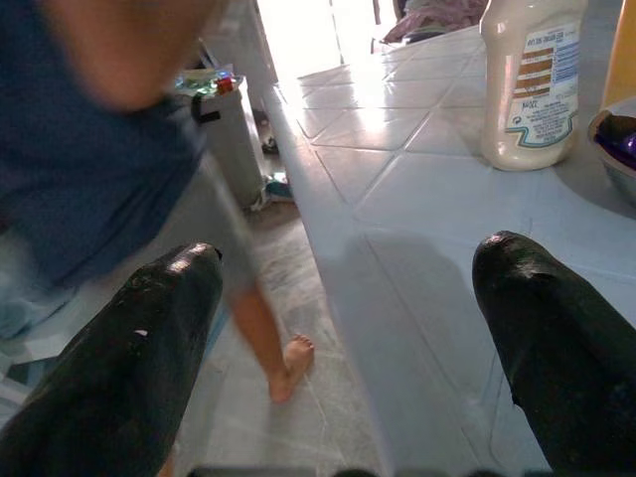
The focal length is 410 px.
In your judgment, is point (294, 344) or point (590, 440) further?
point (294, 344)

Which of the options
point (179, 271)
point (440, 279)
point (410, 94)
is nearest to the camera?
point (179, 271)

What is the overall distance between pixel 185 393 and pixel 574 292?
0.244 feet

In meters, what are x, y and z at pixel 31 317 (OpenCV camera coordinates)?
(-0.567, 0.156, 0.784)

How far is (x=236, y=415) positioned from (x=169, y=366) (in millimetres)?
1025

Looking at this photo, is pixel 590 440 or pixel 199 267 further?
pixel 199 267

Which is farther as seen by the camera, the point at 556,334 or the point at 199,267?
the point at 199,267

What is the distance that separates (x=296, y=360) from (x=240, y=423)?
199mm

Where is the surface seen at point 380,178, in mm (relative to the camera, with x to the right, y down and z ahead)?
(46, -46, 312)

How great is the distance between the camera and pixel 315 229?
0.271 m

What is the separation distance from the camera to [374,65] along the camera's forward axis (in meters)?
0.660

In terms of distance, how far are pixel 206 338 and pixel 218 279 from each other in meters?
0.014

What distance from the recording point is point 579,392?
6.1 centimetres

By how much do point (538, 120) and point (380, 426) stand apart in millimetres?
203

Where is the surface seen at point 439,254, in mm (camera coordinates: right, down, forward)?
(65, 9, 221)

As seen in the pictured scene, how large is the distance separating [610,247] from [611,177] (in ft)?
0.139

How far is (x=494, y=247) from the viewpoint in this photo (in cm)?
9.3

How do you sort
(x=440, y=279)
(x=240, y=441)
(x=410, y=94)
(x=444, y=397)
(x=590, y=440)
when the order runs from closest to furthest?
(x=590, y=440) → (x=444, y=397) → (x=440, y=279) → (x=410, y=94) → (x=240, y=441)

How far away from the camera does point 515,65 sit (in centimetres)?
23.0

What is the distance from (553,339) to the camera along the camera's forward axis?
0.067m

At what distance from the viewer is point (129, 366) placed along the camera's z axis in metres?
0.060

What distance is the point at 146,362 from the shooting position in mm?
63

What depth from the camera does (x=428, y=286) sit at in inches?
7.99
